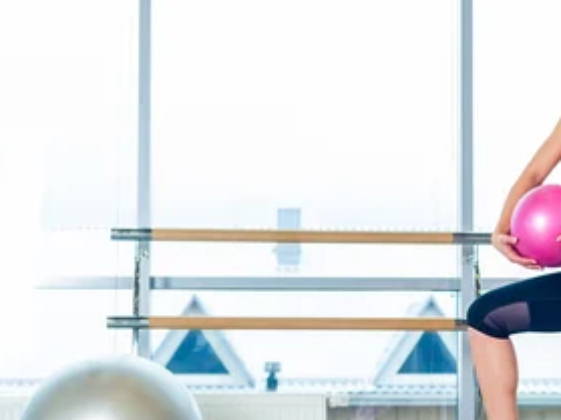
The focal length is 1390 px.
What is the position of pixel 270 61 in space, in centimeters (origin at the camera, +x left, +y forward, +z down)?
(4, 535, -57)

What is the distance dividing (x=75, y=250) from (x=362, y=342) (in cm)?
113

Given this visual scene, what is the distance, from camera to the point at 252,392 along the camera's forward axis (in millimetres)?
5018

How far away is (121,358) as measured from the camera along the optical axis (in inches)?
167

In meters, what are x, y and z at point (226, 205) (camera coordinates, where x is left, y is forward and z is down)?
(0.20, 5.31, -0.01)

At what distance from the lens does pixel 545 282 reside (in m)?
3.27

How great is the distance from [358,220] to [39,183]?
120 centimetres

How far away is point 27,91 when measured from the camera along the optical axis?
209 inches

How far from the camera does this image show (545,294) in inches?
128

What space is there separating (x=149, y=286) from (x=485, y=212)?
1303 mm

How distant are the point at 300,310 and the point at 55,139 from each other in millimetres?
1117

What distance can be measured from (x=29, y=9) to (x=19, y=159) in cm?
56

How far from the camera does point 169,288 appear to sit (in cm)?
526

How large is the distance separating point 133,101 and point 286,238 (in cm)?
87

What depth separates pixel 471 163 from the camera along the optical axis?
208 inches

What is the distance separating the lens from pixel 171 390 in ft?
13.7

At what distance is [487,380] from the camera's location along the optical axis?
3.28 meters

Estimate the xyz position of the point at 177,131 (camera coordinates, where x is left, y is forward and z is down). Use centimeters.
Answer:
(38, 531, -29)
